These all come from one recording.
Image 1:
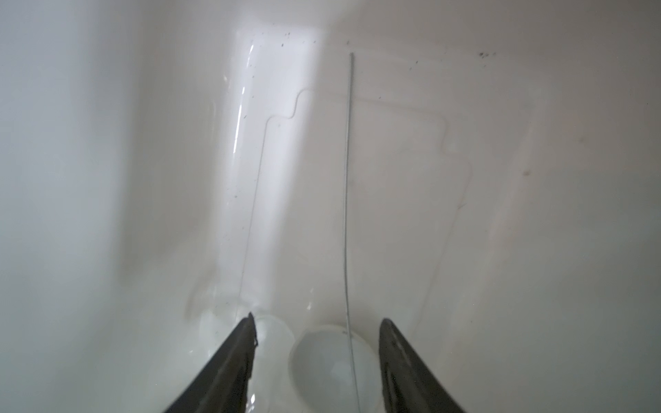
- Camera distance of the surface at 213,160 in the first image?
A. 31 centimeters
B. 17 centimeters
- B
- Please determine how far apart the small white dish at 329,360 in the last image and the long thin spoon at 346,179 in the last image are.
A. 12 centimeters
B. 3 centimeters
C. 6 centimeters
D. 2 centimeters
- A
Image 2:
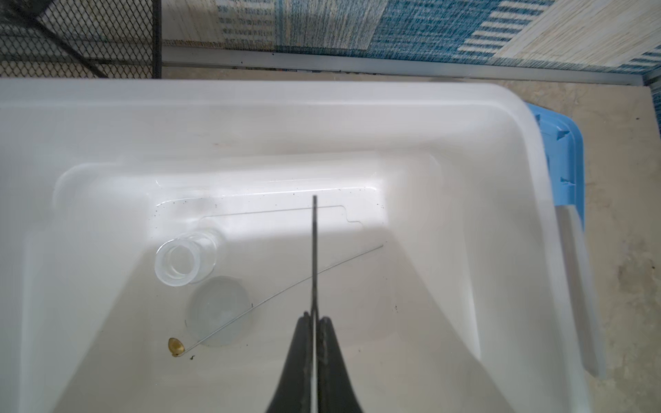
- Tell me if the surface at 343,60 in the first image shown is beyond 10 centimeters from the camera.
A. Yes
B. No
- A
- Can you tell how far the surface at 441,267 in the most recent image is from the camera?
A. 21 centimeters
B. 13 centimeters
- A
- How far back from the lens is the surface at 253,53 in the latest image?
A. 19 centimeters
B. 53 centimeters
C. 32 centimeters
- C
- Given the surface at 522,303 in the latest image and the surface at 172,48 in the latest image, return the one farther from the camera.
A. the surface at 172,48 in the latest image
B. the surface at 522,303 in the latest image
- A
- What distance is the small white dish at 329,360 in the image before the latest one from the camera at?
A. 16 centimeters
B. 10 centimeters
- A
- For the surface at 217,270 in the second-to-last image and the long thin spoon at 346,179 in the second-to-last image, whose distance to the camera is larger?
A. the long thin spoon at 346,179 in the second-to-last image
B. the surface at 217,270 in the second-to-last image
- B
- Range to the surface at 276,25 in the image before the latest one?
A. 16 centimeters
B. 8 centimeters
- A
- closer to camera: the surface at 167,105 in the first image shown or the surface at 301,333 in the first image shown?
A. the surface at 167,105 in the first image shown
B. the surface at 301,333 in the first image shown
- A
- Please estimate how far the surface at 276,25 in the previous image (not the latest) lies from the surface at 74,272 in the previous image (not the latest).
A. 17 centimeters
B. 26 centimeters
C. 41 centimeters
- A
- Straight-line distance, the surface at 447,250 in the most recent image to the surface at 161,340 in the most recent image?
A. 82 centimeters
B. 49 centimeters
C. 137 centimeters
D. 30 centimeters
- D
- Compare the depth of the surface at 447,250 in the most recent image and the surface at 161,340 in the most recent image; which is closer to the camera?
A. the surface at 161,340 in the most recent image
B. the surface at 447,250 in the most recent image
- B
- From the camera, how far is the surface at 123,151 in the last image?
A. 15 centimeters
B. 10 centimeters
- A
